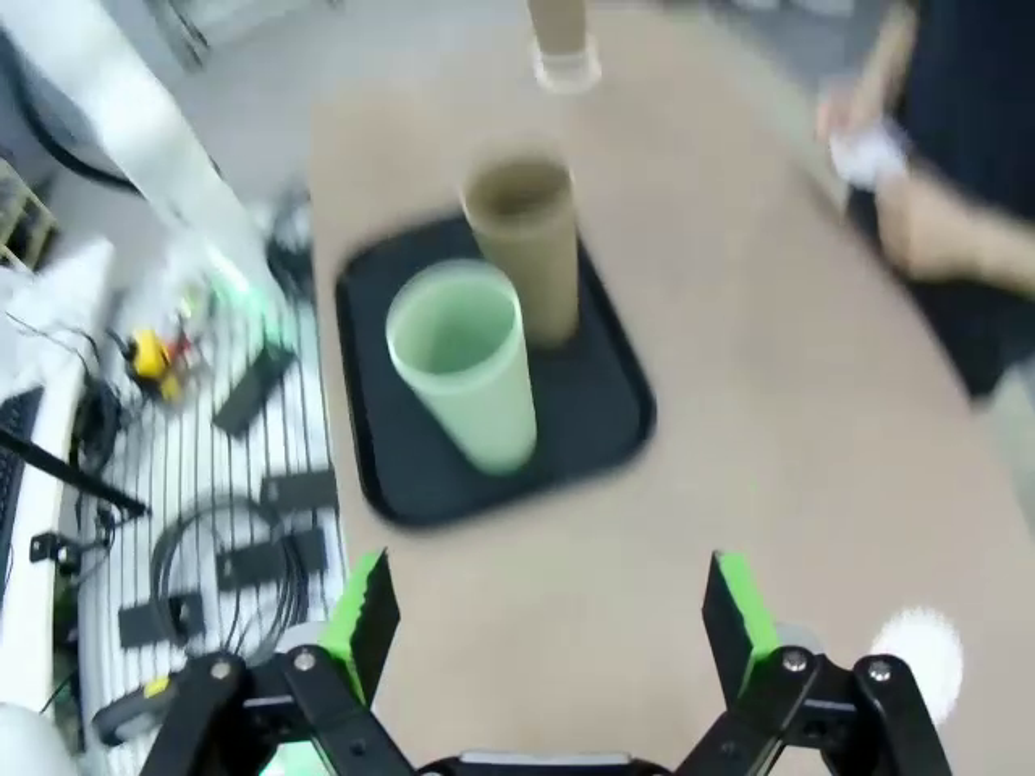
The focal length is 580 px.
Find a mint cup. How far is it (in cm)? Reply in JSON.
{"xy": [455, 330], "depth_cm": 41.5}
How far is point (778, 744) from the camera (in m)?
0.072
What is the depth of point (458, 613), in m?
0.442
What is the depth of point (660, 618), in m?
0.416
